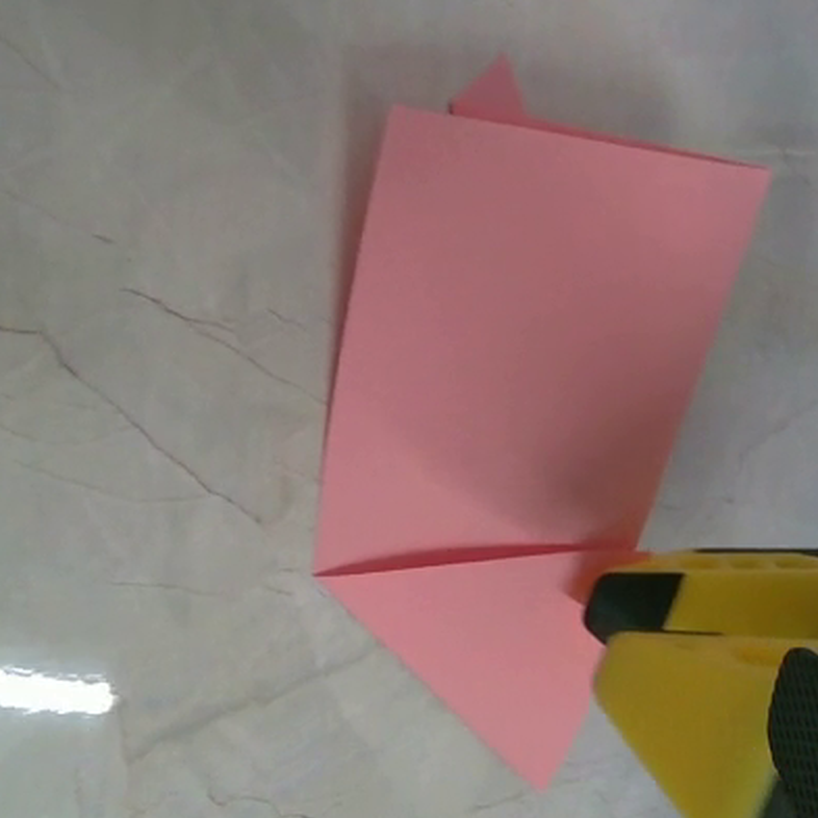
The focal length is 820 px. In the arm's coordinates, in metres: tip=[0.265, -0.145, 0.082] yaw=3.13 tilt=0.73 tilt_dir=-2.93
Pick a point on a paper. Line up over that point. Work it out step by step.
Paper: pixel (546, 271)
Where the gripper would land: (110, 503)
Gap right in the image ≈ 0.104 m
Gap up in the image ≈ 0.029 m
Image right, in the arm's axes = (cos(yaw), sin(yaw)) = (cos(3.13), sin(3.13)) = (-1.000, 0.012)
Image up, in the arm's axes = (-sin(yaw), cos(yaw)) = (-0.012, -1.000)
Move = gap right · image right + gap up · image up = 0.104 · (-1.000, 0.012) + 0.029 · (-0.012, -1.000) = (-0.104, -0.028) m
New position = tip + move = (0.265, -0.145) + (-0.104, -0.028) = (0.161, -0.173) m
Length of the move = √((-0.104)² + (-0.028)²) = 0.108 m
Lined up before the move (within 0.02 m)? 0.108 ≥ 0.02, so no
